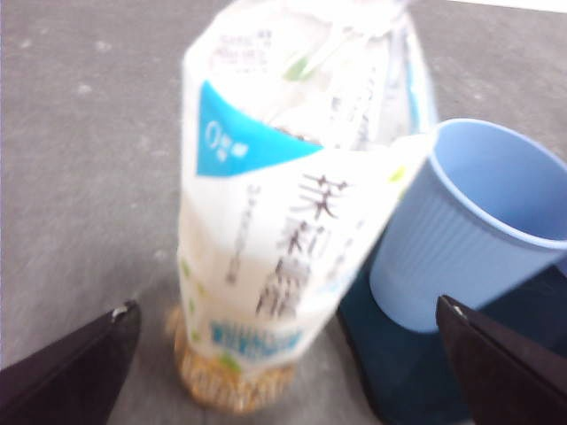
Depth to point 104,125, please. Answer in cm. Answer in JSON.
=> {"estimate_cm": 31.6}
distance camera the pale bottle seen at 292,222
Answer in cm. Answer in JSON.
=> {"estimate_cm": 9.4}
